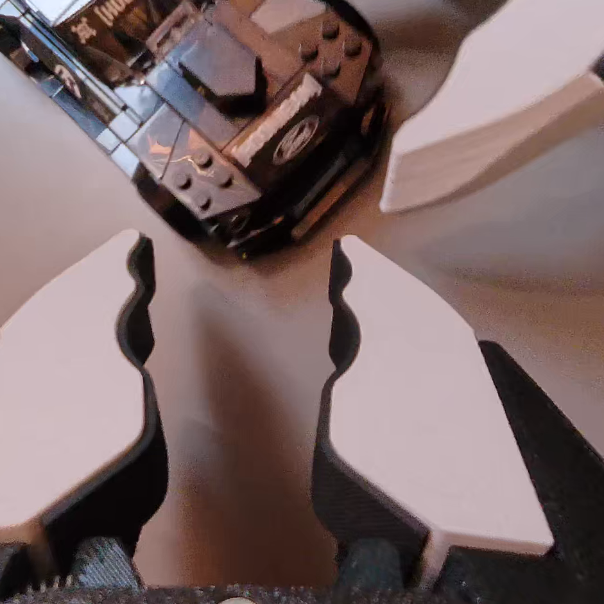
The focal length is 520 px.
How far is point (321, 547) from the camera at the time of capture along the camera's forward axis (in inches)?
5.91

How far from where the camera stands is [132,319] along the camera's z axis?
0.094 m

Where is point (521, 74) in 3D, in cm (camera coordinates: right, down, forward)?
(3.8, -4.1, 9.5)

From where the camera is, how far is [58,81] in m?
0.152

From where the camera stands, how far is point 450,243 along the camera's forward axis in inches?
6.20

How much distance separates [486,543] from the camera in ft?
0.215

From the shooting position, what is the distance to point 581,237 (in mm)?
155

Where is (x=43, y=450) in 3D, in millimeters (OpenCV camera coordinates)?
(-35, 20, 68)

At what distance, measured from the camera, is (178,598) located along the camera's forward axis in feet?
0.171

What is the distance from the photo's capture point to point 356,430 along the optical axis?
3.04 inches

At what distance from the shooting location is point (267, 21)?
0.452 feet
